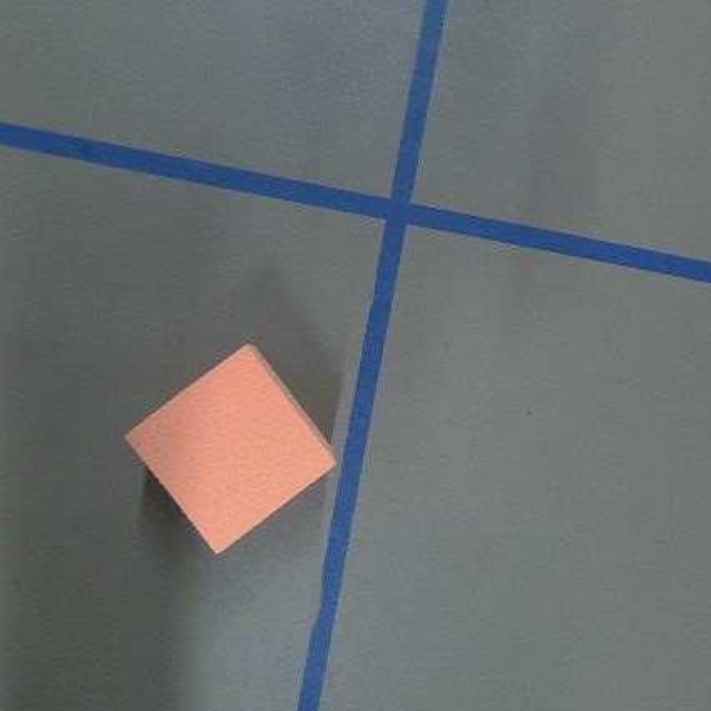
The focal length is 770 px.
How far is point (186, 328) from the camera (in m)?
0.363
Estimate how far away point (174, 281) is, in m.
0.361
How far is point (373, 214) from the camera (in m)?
0.367
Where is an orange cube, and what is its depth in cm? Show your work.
Location: (233, 447)
Endpoints: (171, 494), (295, 400)
Apparent size = sqrt((295 - 171)^2 + (494 - 400)^2) = 156 px
Physical size ≈ 6.2 cm
Distance = focal length * physical size / apparent size = 770 * 6.2 / 156 = 30.6 cm
